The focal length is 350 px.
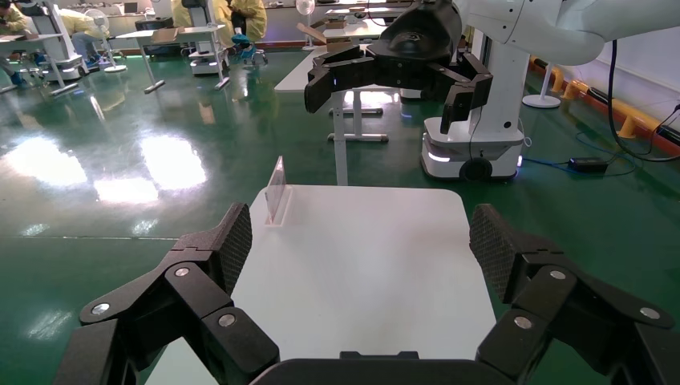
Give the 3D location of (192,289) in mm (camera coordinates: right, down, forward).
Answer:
(-42, 26, 98)

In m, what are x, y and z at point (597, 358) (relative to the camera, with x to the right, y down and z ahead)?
(0.074, 0.047, 0.100)

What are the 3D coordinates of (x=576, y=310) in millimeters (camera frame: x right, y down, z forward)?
(68, 33, 100)

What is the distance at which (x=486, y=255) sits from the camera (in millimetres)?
144

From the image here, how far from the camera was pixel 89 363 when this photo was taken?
0.248 feet

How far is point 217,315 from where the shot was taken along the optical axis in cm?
8.8

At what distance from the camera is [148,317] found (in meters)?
0.099

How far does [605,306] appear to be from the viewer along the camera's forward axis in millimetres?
97

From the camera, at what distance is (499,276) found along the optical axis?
0.437ft

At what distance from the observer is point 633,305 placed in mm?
94

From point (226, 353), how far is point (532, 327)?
7.1 cm

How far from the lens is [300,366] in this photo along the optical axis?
7.1 centimetres

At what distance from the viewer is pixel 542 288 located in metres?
0.097
